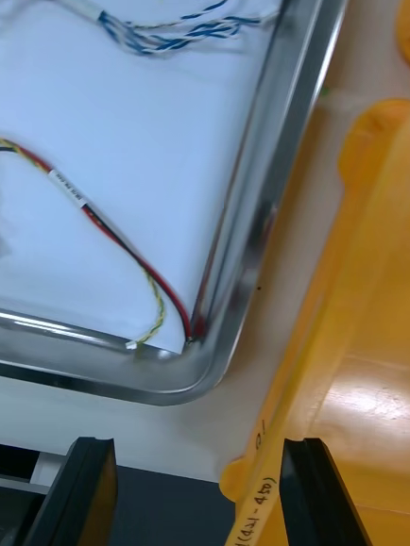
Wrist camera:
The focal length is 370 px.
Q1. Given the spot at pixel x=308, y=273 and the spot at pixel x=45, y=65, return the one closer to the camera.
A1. the spot at pixel x=45, y=65

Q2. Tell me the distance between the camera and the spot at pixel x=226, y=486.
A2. approx. 0.283m

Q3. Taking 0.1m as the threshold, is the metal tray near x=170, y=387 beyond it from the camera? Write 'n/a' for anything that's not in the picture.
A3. yep

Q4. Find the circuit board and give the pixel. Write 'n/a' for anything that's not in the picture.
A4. n/a

